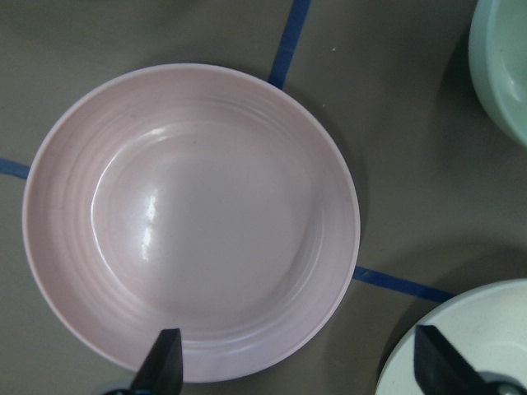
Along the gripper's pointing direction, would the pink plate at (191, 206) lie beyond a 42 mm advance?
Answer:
Yes
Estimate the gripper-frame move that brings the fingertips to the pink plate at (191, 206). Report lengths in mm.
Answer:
Measured from the fingertips in the gripper frame, the pink plate at (191, 206) lies 58 mm to the left, 45 mm up and 80 mm forward.
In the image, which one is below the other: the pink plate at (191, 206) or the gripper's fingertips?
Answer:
The gripper's fingertips appear below the pink plate at (191, 206) in the image.
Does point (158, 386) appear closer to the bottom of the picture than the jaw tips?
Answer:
Yes.
